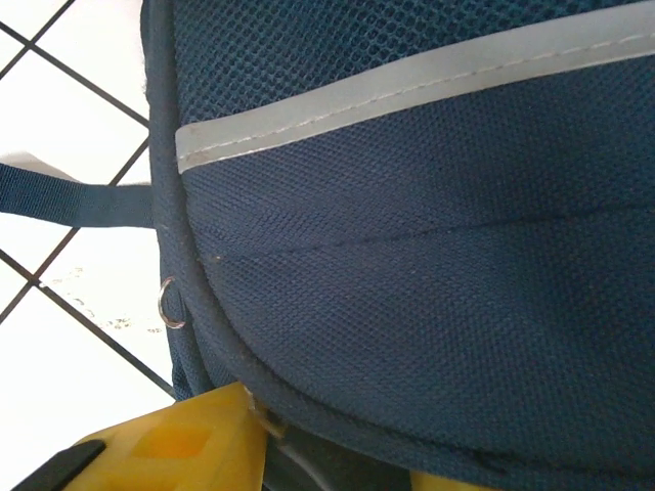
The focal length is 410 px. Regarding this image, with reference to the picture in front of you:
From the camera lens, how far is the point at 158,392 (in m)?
0.190

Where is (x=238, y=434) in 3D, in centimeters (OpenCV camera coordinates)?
(-1.5, 3.0, 6.6)

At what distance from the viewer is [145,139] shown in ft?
0.712

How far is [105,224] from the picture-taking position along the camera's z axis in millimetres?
207

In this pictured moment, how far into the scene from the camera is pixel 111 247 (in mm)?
206

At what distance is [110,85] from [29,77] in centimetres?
4.9

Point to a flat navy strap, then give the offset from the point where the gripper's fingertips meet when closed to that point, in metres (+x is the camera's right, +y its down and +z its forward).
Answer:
(71, 201), offset (-0.136, -0.060, 0.116)

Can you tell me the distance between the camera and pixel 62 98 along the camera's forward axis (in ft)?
0.741

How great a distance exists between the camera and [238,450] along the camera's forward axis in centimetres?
6.4

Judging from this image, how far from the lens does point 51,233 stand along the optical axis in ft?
0.685

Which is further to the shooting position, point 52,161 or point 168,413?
point 52,161

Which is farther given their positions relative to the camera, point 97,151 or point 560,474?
point 97,151

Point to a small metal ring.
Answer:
(173,305)

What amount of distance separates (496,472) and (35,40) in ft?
1.004

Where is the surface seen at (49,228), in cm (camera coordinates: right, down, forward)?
(-14.5, -1.1, 21.0)

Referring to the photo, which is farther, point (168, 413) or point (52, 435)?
point (52, 435)

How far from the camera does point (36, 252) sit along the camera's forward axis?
0.207 metres

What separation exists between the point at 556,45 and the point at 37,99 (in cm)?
26.2
